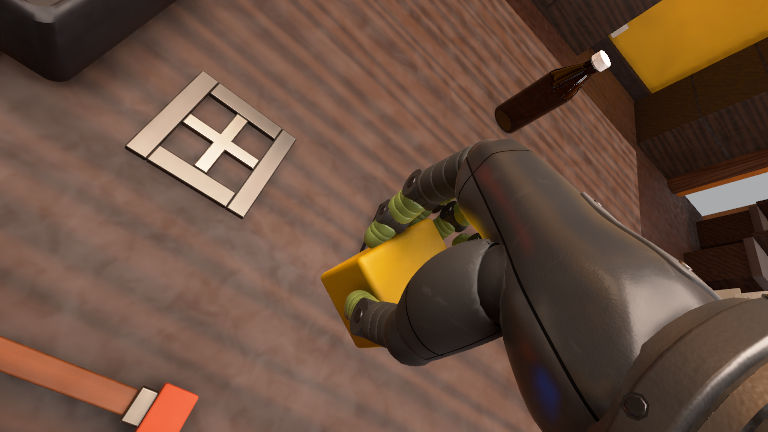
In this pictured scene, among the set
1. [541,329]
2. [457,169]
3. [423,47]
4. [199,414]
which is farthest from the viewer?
[423,47]

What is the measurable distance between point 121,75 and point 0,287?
0.758 feet

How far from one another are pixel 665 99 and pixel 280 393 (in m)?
4.413

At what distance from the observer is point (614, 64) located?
3616 mm

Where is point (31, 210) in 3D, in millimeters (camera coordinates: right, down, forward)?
(-306, -5, 314)

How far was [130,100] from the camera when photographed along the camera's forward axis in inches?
15.15

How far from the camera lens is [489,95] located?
0.803m

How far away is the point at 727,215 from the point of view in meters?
3.590

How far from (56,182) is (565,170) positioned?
948 millimetres

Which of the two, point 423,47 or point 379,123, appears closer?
point 379,123

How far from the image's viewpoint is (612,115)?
3329 millimetres

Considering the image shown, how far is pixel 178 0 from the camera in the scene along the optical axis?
45.0 cm

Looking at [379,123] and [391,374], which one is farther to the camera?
[379,123]

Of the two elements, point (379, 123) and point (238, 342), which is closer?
point (238, 342)

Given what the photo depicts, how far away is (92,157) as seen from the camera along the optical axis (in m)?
0.350

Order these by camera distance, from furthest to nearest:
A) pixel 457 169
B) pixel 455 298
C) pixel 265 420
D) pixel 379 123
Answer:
pixel 379 123 > pixel 265 420 > pixel 457 169 > pixel 455 298

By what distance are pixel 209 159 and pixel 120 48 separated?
5.95 inches

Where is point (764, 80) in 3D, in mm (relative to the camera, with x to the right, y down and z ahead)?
(2977, -1060, 2829)

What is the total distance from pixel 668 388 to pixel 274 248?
409 millimetres

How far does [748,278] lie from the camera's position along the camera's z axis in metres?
2.844

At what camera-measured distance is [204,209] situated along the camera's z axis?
0.394 metres

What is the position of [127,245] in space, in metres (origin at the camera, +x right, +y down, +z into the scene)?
(-0.245, 0.028, 0.345)

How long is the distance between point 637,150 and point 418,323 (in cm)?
414.6
